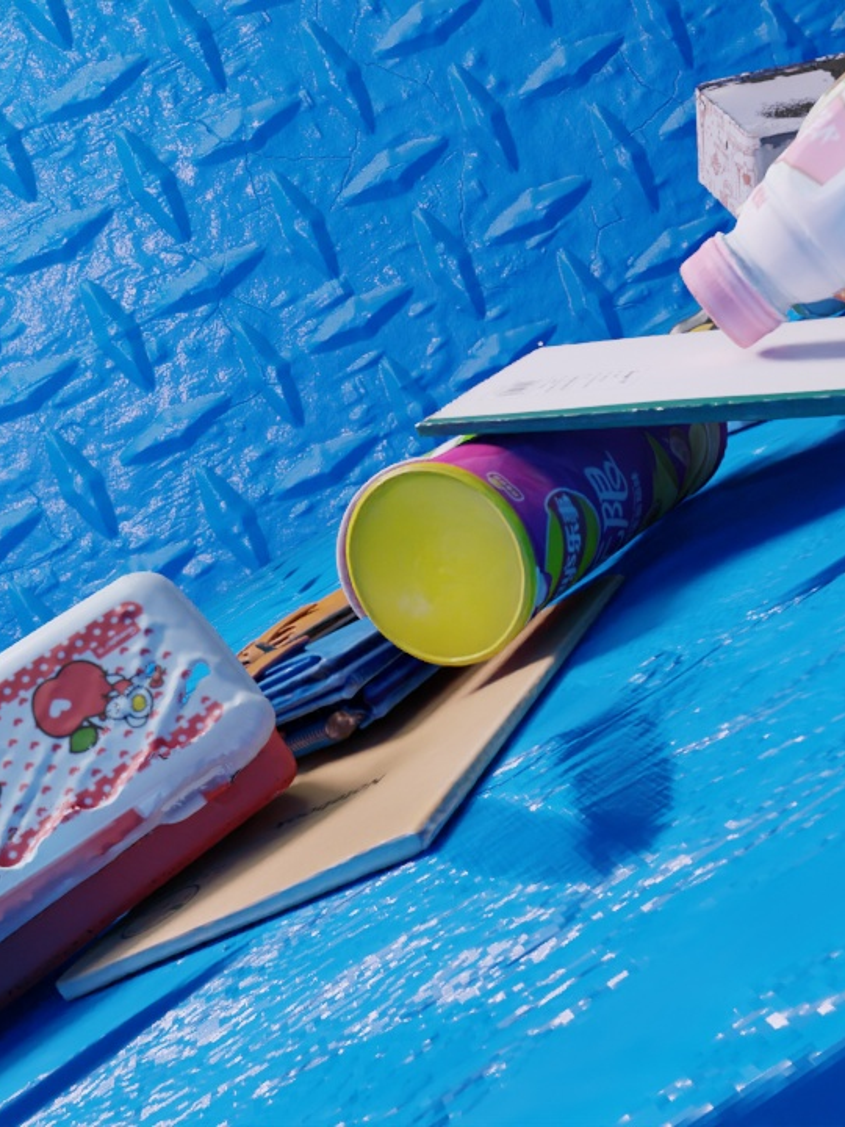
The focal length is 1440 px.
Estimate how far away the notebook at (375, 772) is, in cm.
49.2
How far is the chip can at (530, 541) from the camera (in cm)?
56.6
